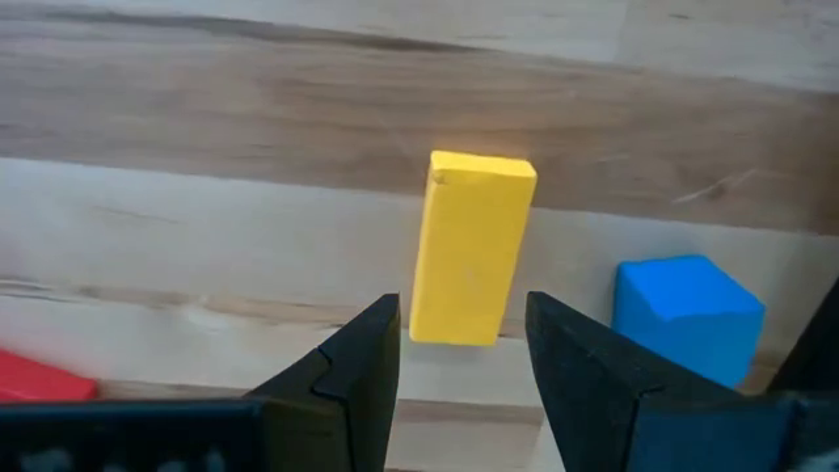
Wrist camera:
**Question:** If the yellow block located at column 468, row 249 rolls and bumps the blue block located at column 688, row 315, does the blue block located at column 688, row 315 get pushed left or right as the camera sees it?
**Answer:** Right

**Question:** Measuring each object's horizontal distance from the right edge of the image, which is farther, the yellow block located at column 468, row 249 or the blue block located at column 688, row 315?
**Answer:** The yellow block

